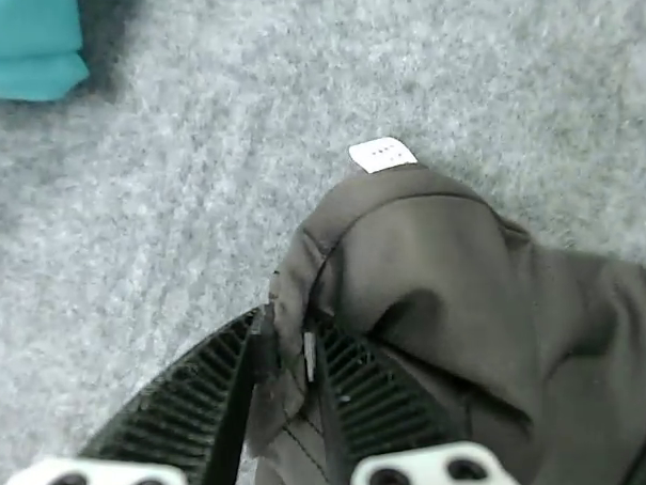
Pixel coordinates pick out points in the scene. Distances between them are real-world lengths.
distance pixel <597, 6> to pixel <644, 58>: 21 millimetres
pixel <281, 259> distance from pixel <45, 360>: 79 millimetres
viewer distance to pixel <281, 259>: 148 millimetres
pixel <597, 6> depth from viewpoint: 149 millimetres
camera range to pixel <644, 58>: 151 millimetres
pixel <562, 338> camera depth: 137 millimetres
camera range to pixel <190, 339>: 148 millimetres
